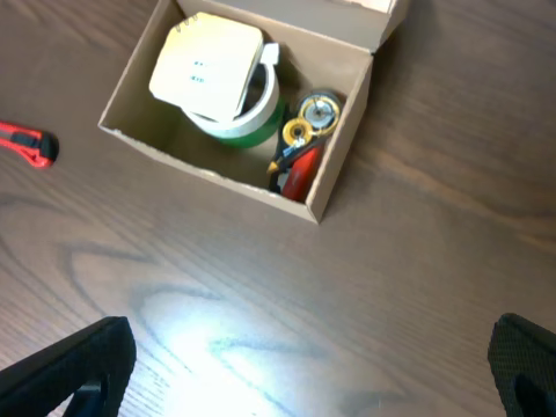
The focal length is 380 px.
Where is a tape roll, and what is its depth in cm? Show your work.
Location: (249, 129)
Edge pixels: (211, 135), (278, 92)
Apparent span = √((278 - 211)² + (135 - 92)²) = 80 px
Actual span ≈ 7.2 cm
Distance from the camera = focal length · actual span / apparent span = 380 · 7.2 / 80 = 34.2 cm
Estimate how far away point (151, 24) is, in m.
0.319
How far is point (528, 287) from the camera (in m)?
0.347
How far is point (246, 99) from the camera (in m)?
0.324
